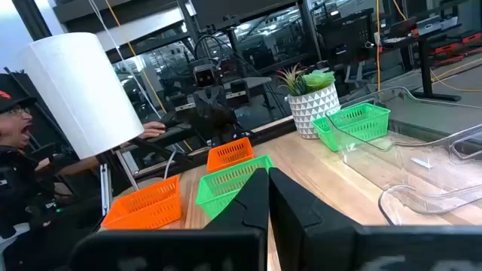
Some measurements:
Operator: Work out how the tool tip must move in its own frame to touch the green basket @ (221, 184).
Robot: left 6.1 cm, then down 20.4 cm, then forward 32.6 cm
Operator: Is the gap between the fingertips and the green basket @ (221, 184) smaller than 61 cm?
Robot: yep
